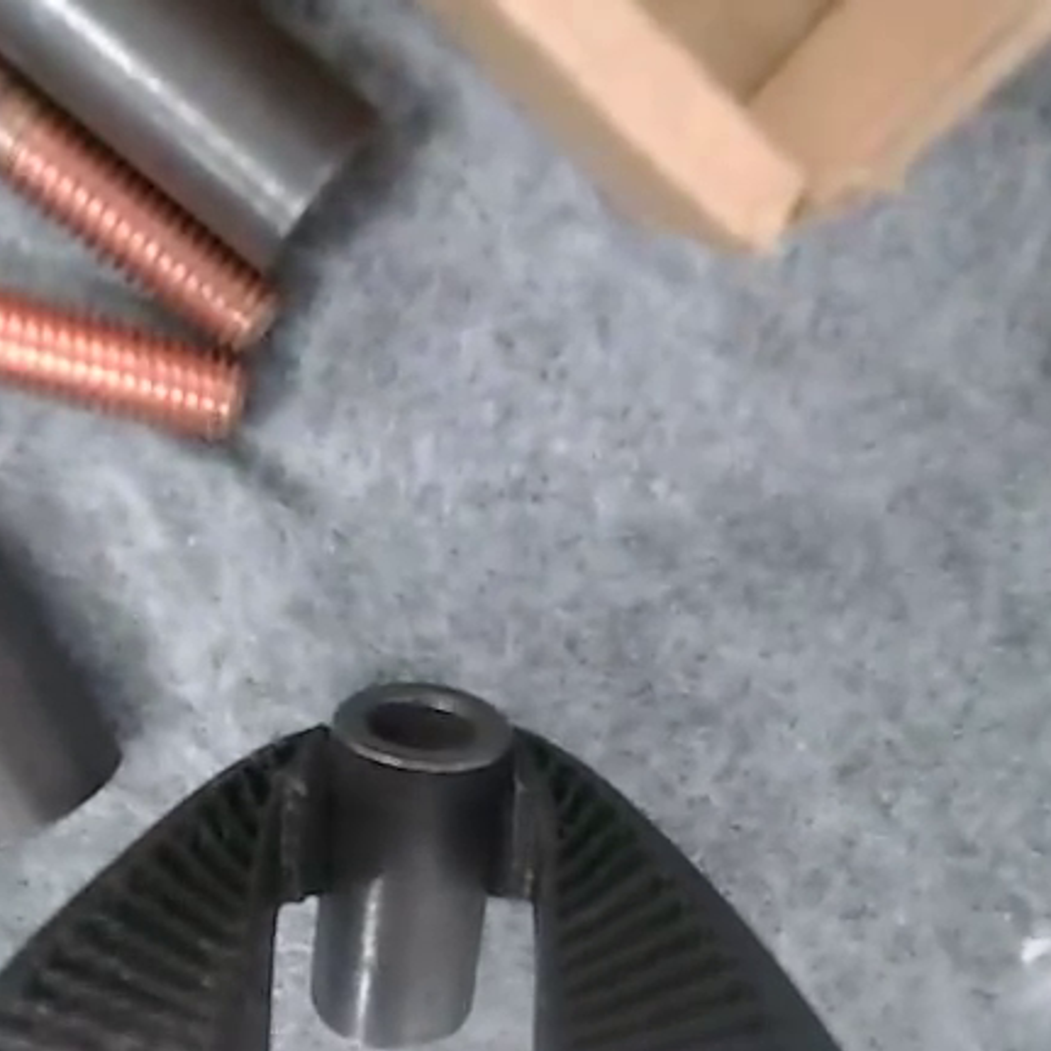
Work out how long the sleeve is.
4 centimeters.
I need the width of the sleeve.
2 centimeters.
